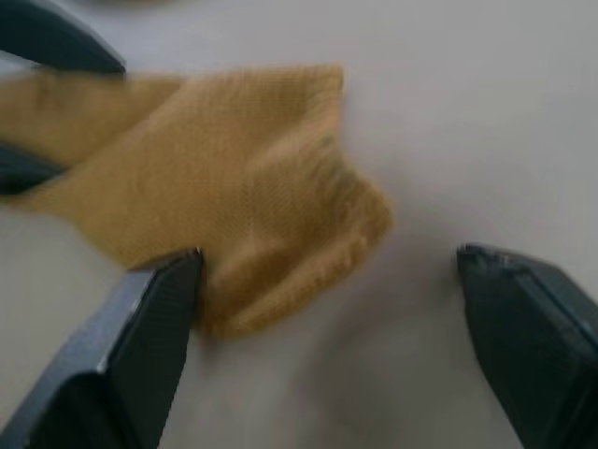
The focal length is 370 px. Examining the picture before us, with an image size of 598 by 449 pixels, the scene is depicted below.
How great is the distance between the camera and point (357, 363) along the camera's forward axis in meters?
0.092

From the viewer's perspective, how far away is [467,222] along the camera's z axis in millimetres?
104

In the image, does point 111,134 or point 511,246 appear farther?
point 111,134

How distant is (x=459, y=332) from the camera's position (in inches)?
3.65

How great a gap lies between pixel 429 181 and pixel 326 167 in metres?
0.037

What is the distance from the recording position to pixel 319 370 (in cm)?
9.2

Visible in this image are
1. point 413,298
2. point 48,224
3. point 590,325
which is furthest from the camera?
point 48,224

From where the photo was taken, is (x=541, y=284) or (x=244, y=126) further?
(x=244, y=126)

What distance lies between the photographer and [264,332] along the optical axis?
0.097m

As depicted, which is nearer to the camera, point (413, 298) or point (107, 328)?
point (107, 328)

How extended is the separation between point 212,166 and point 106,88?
0.073 m

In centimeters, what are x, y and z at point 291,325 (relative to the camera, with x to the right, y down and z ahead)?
(-0.1, 2.7, 9.8)

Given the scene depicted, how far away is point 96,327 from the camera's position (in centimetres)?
6.3

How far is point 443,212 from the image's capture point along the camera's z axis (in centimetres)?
10.5

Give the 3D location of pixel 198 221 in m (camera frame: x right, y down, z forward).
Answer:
(-0.028, -0.001, 0.106)

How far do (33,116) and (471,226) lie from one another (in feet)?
0.543

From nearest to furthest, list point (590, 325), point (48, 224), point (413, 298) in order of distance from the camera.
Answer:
point (590, 325) < point (413, 298) < point (48, 224)

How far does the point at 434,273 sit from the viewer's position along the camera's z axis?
9.8cm

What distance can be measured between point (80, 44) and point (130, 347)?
14.5 cm

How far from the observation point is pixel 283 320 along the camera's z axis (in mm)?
96

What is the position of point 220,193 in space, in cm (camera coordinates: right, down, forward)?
(-2.2, -0.9, 10.7)

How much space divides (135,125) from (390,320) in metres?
0.115

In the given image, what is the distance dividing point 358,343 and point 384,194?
0.040 m
